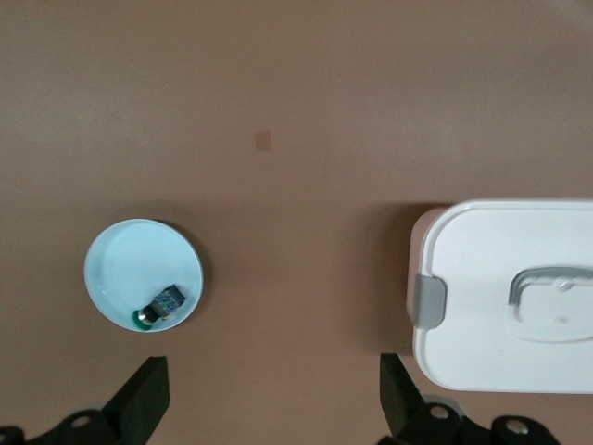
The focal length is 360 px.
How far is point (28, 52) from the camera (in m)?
0.52
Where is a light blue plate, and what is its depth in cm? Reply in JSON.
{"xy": [139, 257], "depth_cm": 57.4}
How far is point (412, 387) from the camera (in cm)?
12.2
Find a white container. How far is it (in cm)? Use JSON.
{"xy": [501, 280], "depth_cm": 41.6}
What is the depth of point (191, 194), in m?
0.56
